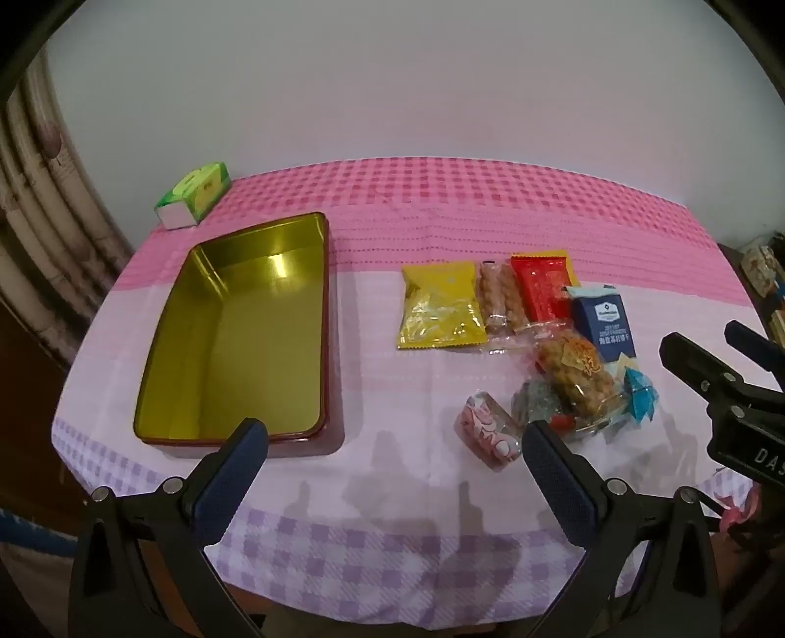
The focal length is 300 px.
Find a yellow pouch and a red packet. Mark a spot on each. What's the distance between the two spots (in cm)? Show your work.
Yellow pouch: pixel (442, 315), depth ≈ 25.3 cm
Red packet: pixel (543, 278), depth ≈ 25.3 cm
Gap in the image plane ≈ 10.5 cm
Depth gap = 25.3 − 25.3 = 0.0 cm
Distance = √(gap in the image plane² + depth gap²) = √(10.5² + 0.0²) = 10.5 cm
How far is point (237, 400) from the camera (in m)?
0.236
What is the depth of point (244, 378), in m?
0.249
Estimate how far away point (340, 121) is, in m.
0.426
